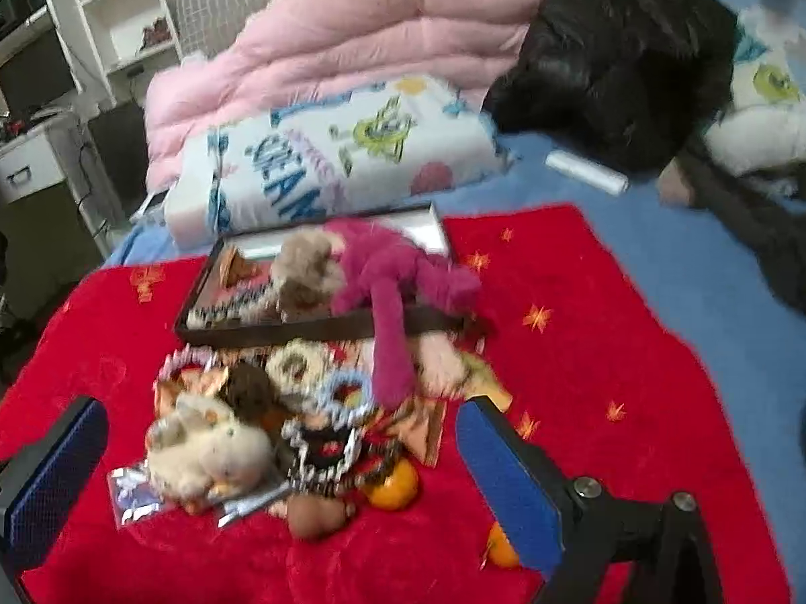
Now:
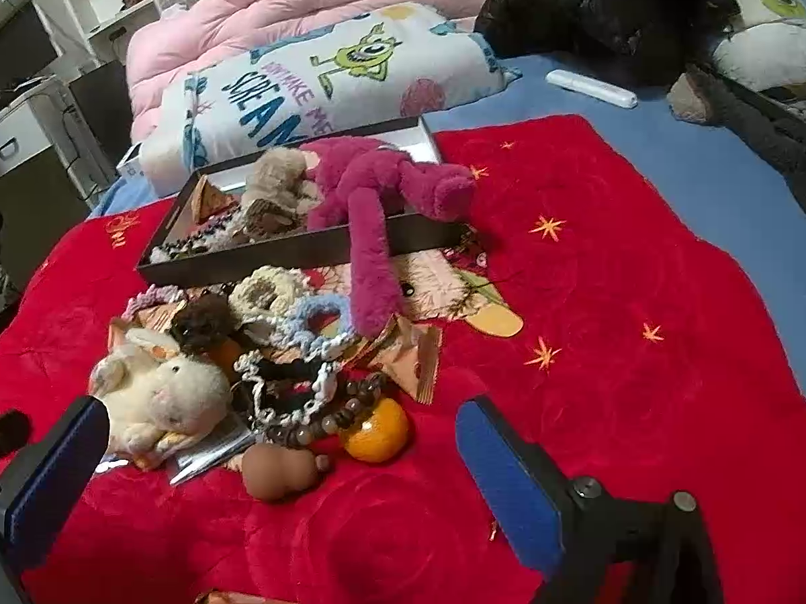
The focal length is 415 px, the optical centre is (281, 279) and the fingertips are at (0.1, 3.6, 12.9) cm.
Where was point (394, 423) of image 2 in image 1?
[407, 479]
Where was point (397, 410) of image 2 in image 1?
[409, 470]
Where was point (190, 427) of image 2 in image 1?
[240, 480]
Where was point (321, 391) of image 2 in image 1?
[350, 453]
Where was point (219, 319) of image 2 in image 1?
[266, 391]
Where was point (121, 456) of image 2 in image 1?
[169, 500]
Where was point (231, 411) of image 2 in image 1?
[272, 466]
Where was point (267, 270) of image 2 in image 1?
[298, 345]
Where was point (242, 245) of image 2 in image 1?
[275, 322]
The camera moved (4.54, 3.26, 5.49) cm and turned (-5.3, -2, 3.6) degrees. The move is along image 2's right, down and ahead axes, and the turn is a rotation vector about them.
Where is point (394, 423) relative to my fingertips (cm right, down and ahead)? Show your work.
Match in image 1: (407, 479)
Lens distortion: too large to triangulate
Depth by eye ≈ 21.3 cm
Right of the camera ≈ 6.2 cm
Down from the camera ≈ 8.0 cm
From the fingertips = (right, down, depth) - fingertips = (6.2, 8.0, 21.3) - (0.1, 3.6, 12.9) = (6.1, 4.4, 8.4) cm
Between the fingers? no
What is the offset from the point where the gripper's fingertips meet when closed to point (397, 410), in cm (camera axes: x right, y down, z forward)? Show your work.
Match in image 1: (409, 470)
Lens distortion: too large to triangulate
Depth by eye ≈ 21.8 cm
Right of the camera ≈ 6.5 cm
Down from the camera ≈ 7.4 cm
From the fingertips = (right, down, depth) - fingertips = (6.5, 7.4, 21.8) - (0.1, 3.6, 12.9) = (6.4, 3.8, 8.9) cm
Between the fingers? no
